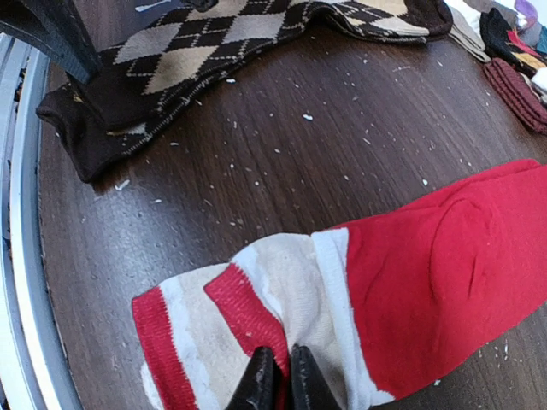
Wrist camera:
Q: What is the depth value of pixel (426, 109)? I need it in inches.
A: 6.4
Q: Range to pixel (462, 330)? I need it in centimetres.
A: 10.2
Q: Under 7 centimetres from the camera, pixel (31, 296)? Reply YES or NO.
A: NO
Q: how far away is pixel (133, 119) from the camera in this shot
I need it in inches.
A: 5.1
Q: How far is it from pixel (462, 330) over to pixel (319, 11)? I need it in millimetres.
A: 199
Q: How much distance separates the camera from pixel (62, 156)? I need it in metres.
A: 0.131
